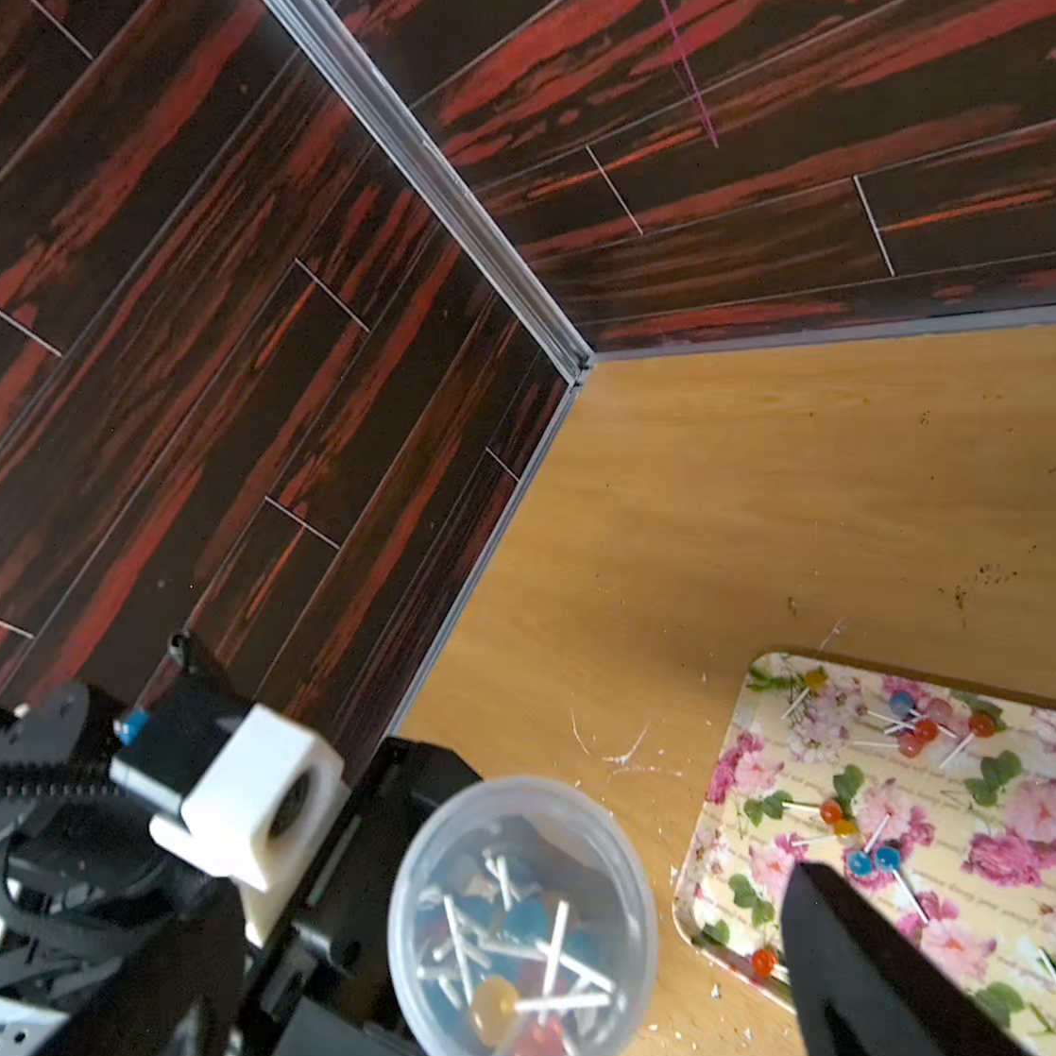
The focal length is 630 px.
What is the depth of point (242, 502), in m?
0.716
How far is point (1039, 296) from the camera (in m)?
0.525
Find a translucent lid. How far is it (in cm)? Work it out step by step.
Position in the image: (520, 928)
Endpoints: (390, 960), (654, 920)
Apparent size = √((654 − 390)² + (960 − 920)²) = 267 px
Actual size ≈ 5.4 cm
Depth = focal length × actual size / apparent size = 630 × 5.4 / 267 = 12.7 cm
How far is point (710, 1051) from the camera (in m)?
0.419
